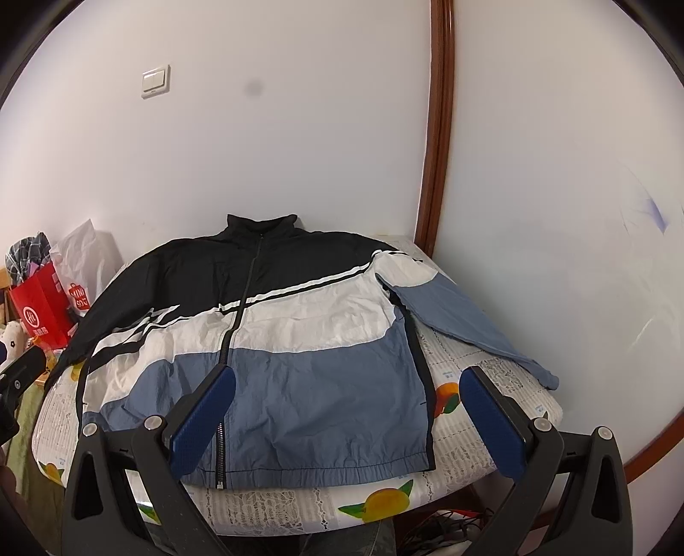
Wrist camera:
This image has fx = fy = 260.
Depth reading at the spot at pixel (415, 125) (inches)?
26.3

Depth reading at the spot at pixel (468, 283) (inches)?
26.9

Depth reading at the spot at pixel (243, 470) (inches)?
8.9

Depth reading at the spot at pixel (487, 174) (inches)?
21.3

